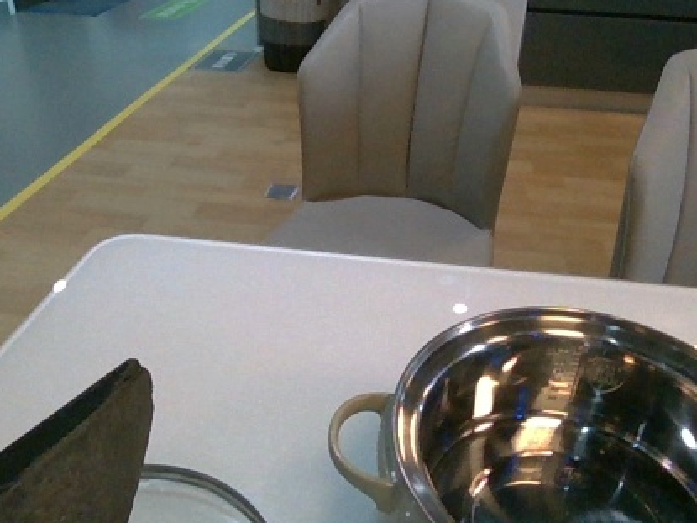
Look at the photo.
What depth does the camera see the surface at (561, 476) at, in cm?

The camera is 47.1 centimetres from the surface at (561, 476).

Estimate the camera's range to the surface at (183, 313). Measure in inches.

Estimated at 28.5 inches.

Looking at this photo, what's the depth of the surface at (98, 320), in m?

About 0.713 metres.

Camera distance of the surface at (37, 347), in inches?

It's roughly 26.5 inches from the lens.

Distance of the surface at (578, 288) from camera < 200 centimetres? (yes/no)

Yes

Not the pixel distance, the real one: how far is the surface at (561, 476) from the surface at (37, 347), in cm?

That's roughly 50.7 centimetres.

